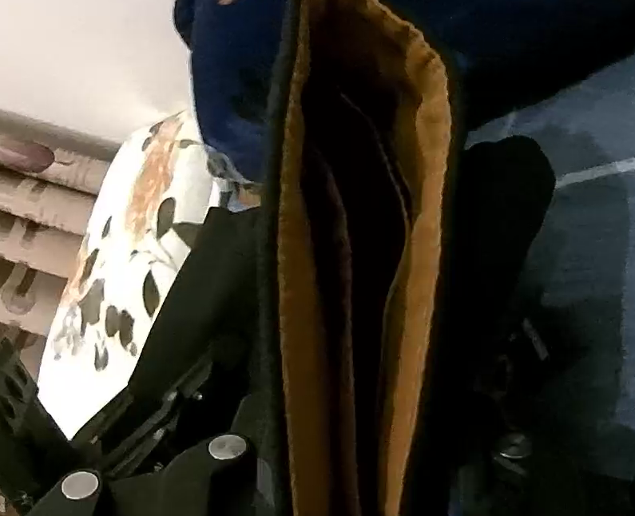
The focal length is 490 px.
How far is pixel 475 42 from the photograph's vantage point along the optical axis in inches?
5.44

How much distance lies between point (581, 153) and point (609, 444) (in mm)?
87

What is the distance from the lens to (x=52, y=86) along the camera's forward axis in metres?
0.722

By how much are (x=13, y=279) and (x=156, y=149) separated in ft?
1.600

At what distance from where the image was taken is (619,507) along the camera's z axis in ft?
0.216

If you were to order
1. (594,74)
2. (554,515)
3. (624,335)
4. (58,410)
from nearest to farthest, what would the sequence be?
1. (554,515)
2. (624,335)
3. (594,74)
4. (58,410)

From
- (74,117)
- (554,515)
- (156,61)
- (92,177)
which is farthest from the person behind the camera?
(92,177)

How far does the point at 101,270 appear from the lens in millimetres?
699

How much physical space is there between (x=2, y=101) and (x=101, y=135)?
0.233m

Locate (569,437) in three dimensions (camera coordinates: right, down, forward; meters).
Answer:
(0.068, 0.051, 0.116)

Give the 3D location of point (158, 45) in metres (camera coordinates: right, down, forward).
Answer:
(-0.205, -0.262, 0.556)

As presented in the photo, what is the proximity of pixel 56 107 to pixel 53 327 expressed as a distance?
0.404m

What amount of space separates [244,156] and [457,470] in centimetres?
28.0

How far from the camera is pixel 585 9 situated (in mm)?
108

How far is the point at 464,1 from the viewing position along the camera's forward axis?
0.126 meters

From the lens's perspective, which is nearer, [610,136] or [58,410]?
[610,136]

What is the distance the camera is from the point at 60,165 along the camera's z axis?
0.904 meters

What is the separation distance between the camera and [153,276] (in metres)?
0.578

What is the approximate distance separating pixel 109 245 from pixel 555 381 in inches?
27.20

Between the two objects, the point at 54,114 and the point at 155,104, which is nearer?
the point at 155,104

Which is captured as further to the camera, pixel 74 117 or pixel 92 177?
pixel 92 177

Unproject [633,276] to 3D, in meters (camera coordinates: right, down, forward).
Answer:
(0.082, 0.006, 0.109)

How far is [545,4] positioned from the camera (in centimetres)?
11.2
